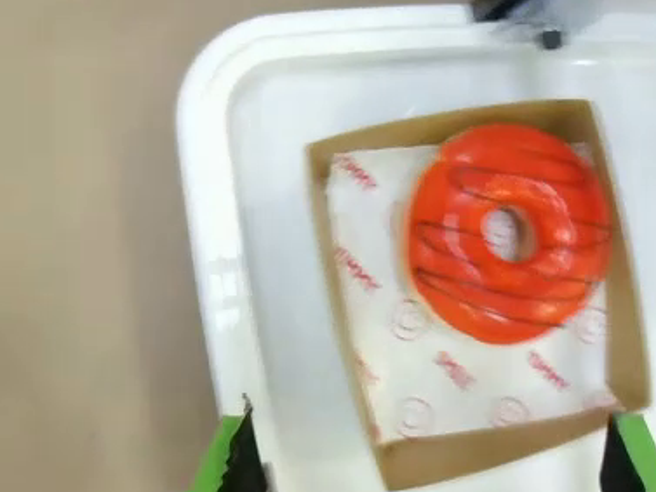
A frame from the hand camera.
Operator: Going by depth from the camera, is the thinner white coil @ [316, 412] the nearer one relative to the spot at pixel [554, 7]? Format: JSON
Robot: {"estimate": null}
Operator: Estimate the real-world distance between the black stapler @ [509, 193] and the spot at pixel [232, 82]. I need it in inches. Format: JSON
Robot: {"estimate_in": null}
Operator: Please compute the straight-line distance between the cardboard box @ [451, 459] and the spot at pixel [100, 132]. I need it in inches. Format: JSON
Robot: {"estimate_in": 8.2}
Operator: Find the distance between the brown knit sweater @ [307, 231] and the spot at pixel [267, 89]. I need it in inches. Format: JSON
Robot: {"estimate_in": null}
